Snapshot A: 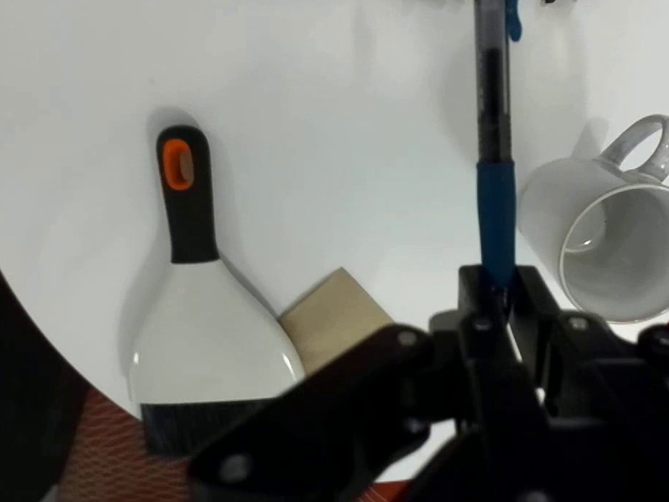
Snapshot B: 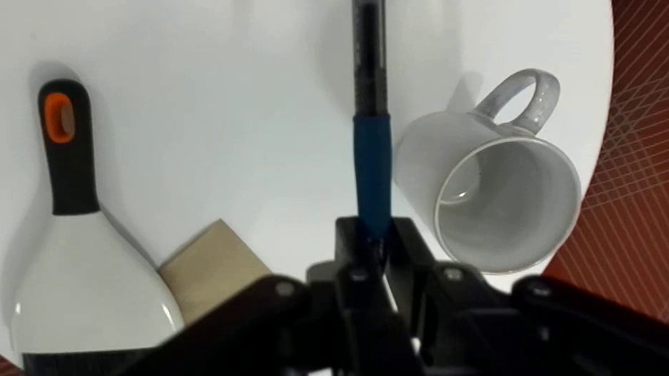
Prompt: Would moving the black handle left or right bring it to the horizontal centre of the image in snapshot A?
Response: right

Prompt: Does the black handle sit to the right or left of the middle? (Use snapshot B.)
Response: left

